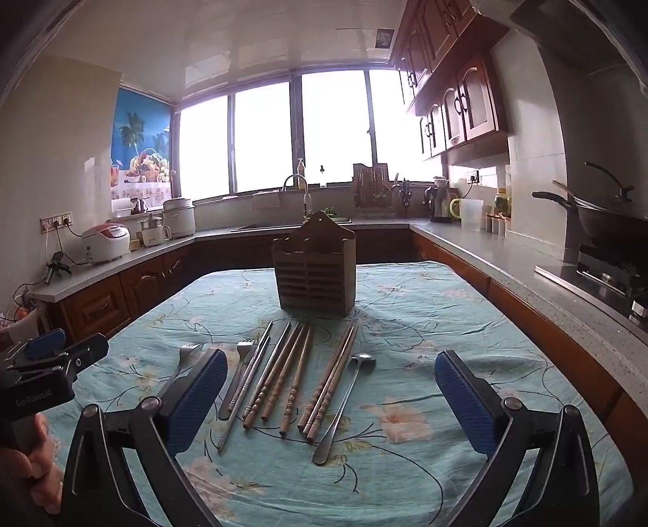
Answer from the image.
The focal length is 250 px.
(1) Give me the direct distance from the spot at (471, 216) to the spot at (458, 97). [millimeters]
Solution: It's about 630 mm.
(2) Give me the direct distance from the spot at (257, 479) to the spot at (220, 264). [millimeters]
Solution: It's about 1554 mm.
(3) Give me the direct distance from the spot at (376, 305) to the spot at (424, 369). [millimeters]
Solution: It's about 198 mm.
(4) Please identify which of the spot at (257, 479) and the spot at (424, 369) is nearest the camera.
Solution: The spot at (257, 479) is in front.
(5) What's the depth of the spot at (376, 305) in this frame (millimeters)?
Solution: Estimated at 455 mm.
